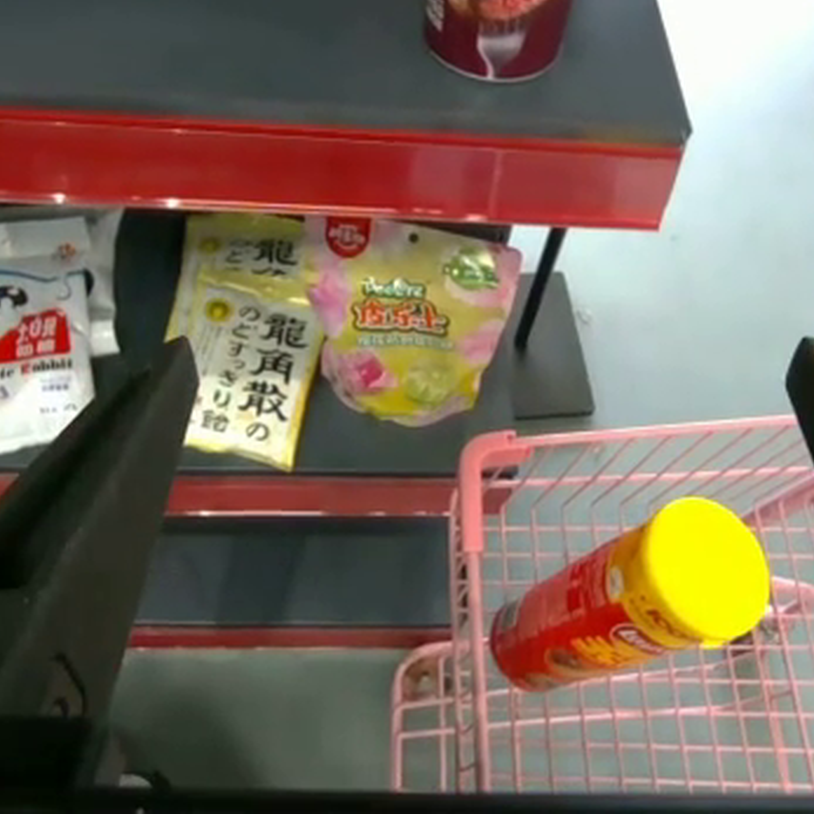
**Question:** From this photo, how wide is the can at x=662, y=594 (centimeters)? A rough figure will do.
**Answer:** About 6 centimeters across.

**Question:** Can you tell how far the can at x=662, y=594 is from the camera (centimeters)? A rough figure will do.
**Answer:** 36 centimeters.

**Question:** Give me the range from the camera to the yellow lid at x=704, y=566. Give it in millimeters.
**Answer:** 369 millimeters.

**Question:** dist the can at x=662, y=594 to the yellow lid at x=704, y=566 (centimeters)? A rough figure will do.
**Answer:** Somewhere around 3 centimeters.

